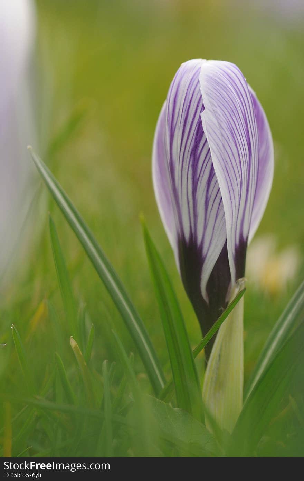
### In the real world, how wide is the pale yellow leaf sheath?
roughly 0.6 cm

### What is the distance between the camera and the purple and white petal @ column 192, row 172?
roughly 11.7 cm

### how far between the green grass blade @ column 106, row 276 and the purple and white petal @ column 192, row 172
roughly 2.3 cm

